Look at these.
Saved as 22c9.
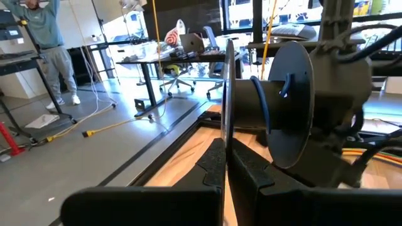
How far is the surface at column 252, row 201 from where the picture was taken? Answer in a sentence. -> Seen from the camera, the surface at column 252, row 201 lies at a depth of 62 mm.
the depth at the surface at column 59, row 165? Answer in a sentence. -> The depth of the surface at column 59, row 165 is 2093 mm.
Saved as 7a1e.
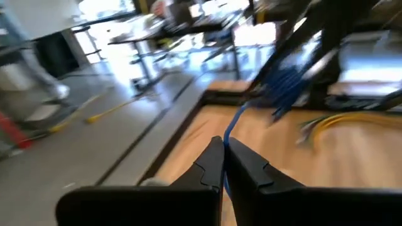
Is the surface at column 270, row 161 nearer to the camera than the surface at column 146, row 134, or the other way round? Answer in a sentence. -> Between the surface at column 146, row 134 and the surface at column 270, row 161, the one closer to the camera is the surface at column 270, row 161.
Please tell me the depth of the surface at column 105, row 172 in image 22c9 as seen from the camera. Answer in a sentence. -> The estimated depth of the surface at column 105, row 172 in image 22c9 from the camera is 1903 mm.
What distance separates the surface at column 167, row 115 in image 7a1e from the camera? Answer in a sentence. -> The depth of the surface at column 167, row 115 in image 7a1e is 2398 mm.
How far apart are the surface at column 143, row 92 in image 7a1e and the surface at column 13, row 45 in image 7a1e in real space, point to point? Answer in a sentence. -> The surface at column 13, row 45 in image 7a1e lies at a distance from the surface at column 143, row 92 in image 7a1e of about 1647 mm.
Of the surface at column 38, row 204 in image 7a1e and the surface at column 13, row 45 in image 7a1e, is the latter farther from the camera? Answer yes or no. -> yes
